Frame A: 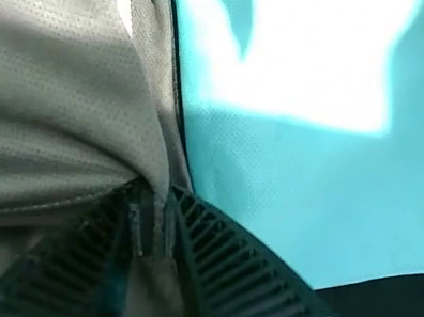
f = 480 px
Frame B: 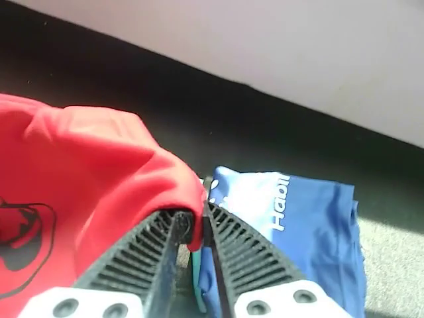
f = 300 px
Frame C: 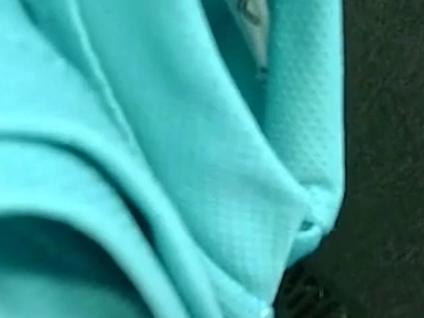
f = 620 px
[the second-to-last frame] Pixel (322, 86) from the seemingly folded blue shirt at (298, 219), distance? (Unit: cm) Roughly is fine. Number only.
21

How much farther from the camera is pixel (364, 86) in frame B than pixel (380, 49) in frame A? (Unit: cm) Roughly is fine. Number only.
22

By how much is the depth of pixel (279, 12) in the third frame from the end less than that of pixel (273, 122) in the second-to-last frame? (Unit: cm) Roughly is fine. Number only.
25

